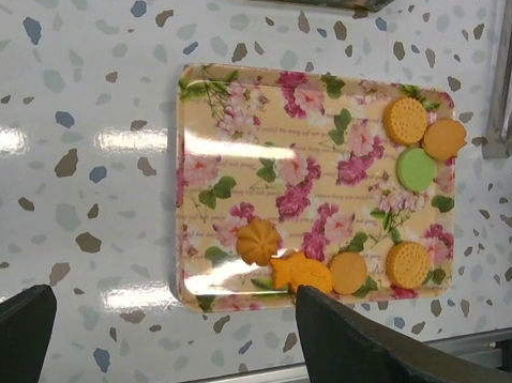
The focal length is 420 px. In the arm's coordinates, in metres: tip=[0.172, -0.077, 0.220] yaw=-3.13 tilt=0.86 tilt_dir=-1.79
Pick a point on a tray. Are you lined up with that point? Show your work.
Tray: at (286, 148)
Spot straight below the gripper: (119, 249)
Offset right in the image ≈ 0.152 m
Offset up in the image ≈ 0.092 m
Image right, in the arm's axes = (cos(yaw), sin(yaw)) = (cos(-3.13), sin(-3.13)) = (-1.000, -0.012)
Image up, in the arm's axes = (-sin(yaw), cos(yaw)) = (0.012, -1.000)
Move = offset right * image right + offset up * image up = 0.152 * (-1.000, -0.012) + 0.092 * (0.012, -1.000) = (-0.151, -0.094) m
New position = tip + move = (0.172, -0.077) + (-0.151, -0.094) = (0.021, -0.171) m
Length of the move = sqrt((-0.151)^2 + (-0.094)^2) = 0.178 m
Lined up (within 0.02 m)? 0.178 >= 0.02, so no
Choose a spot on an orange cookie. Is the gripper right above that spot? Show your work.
Orange cookie: at (405, 119)
Spot straight below the gripper: (119, 249)
Offset right in the image ≈ 0.277 m
Offset up in the image ≈ 0.126 m
Image right, in the arm's axes = (cos(yaw), sin(yaw)) = (cos(-3.13), sin(-3.13)) = (-1.000, -0.012)
Image up, in the arm's axes = (-sin(yaw), cos(yaw)) = (0.012, -1.000)
Move = offset right * image right + offset up * image up = 0.277 * (-1.000, -0.012) + 0.126 * (0.012, -1.000) = (-0.275, -0.129) m
New position = tip + move = (0.172, -0.077) + (-0.275, -0.129) = (-0.103, -0.206) m
Length of the move = sqrt((-0.275)^2 + (-0.129)^2) = 0.304 m
Lined up (within 0.02 m)? 0.304 >= 0.02, so no
